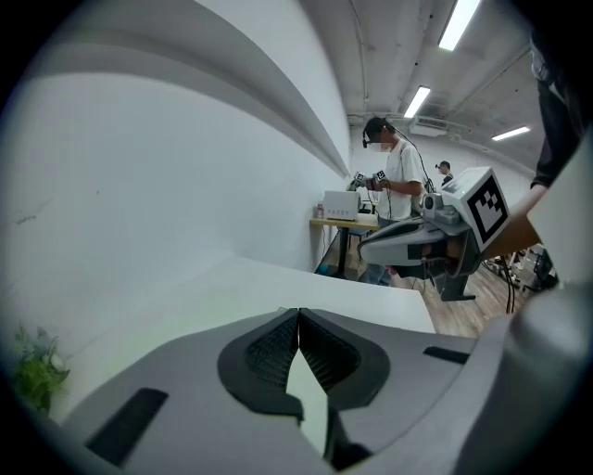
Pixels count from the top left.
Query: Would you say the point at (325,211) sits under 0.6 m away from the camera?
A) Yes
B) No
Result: B) No
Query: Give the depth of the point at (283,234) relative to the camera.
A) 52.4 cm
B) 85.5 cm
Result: B) 85.5 cm
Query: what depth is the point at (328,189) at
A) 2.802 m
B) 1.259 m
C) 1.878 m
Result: C) 1.878 m
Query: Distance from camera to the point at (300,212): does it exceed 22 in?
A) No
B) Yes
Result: B) Yes
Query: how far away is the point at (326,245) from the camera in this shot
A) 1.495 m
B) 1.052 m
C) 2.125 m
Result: C) 2.125 m
